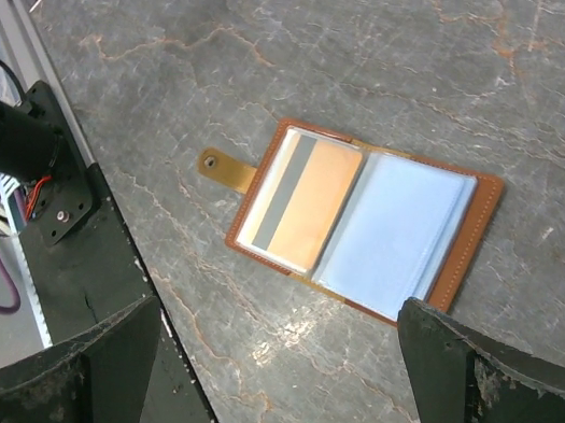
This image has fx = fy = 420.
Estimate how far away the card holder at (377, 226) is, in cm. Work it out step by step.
Real size ≈ 10.3 cm
Opposite edges: (318, 289), (360, 141)
Apparent size = √((360 − 318)² + (289 − 141)²) = 154 px
Depth = focal length × real size / apparent size = 420 × 10.3 / 154 = 28.1 cm
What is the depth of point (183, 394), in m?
0.31
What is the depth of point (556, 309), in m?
0.22
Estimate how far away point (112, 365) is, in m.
0.11
